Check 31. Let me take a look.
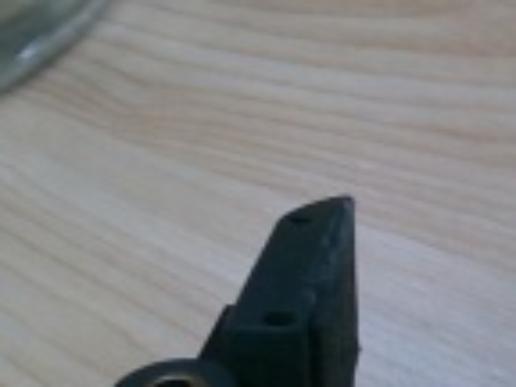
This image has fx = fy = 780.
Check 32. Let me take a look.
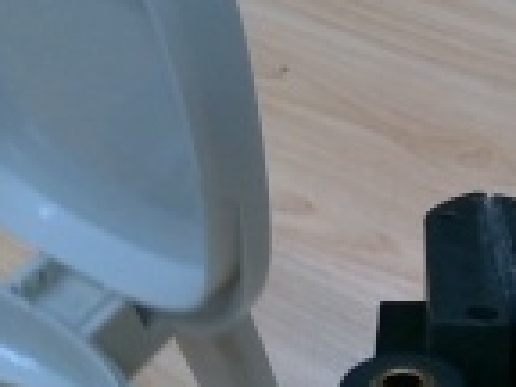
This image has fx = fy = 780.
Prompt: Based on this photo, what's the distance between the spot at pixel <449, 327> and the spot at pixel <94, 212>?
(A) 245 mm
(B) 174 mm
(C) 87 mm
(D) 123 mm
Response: C

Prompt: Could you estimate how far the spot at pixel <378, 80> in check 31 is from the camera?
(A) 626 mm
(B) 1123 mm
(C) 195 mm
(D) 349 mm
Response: C

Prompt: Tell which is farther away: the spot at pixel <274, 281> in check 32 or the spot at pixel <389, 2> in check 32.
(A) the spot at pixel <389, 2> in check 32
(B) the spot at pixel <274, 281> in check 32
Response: A

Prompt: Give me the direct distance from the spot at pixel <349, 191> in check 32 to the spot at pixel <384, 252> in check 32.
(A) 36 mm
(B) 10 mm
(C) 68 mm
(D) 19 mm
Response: A

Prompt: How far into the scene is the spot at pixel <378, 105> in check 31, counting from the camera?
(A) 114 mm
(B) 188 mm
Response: B

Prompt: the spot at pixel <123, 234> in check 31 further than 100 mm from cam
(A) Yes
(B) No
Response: A

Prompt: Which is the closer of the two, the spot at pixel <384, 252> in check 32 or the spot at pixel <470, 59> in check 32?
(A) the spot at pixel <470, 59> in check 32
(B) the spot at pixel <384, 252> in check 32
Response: B

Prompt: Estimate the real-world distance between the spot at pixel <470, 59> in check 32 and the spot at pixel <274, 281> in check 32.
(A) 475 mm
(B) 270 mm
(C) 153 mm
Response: C

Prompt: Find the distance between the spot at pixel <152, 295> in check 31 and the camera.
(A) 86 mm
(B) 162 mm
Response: B

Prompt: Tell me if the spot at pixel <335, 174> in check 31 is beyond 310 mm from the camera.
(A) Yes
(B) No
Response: B

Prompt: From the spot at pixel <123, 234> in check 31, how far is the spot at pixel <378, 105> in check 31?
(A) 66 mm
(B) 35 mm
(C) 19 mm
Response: A

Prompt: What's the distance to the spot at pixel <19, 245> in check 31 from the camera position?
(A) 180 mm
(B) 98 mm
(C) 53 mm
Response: A

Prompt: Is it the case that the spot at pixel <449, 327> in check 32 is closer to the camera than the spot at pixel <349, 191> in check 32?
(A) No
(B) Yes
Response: B

